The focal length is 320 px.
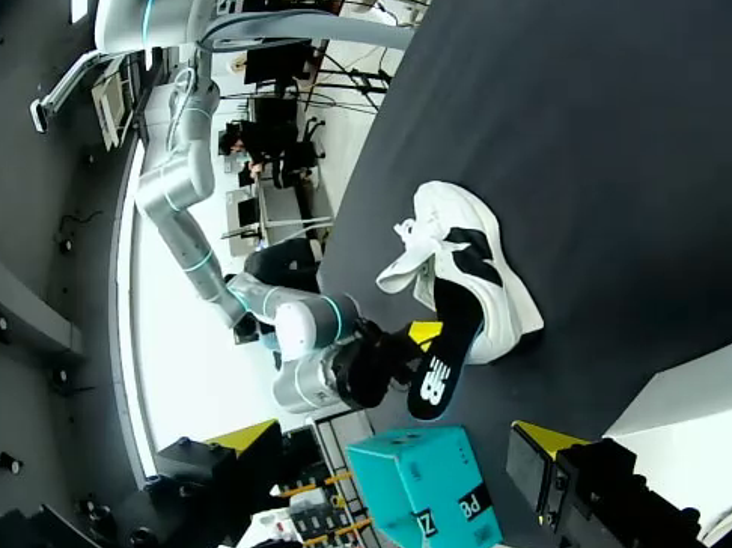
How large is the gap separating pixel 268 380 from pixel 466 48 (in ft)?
10.987

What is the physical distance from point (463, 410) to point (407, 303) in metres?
0.253

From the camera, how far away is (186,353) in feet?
9.793

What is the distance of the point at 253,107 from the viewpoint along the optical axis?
4.168 m

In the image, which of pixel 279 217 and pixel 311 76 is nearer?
pixel 311 76

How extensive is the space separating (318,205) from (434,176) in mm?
3380

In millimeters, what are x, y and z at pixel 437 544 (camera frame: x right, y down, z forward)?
(118, 485, 409)

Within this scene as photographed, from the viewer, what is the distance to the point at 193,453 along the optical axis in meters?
0.063

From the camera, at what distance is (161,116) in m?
3.972

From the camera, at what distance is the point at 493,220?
40.8 cm

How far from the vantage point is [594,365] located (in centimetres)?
28.8

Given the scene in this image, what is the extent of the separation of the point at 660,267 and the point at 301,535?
10.074 ft

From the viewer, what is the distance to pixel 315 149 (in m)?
3.601

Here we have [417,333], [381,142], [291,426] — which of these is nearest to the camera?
[417,333]

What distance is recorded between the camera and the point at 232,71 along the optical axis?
10.520 ft

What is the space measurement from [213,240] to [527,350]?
12.885ft

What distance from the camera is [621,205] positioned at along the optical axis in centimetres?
24.1

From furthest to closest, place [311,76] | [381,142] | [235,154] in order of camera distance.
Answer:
[235,154]
[311,76]
[381,142]

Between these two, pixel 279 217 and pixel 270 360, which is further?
pixel 279 217

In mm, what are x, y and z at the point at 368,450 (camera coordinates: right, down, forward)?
(-2, 386, 621)

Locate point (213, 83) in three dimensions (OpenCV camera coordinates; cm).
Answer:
(-45.8, -56.8, 73.6)

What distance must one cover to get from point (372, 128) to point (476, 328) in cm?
55.1
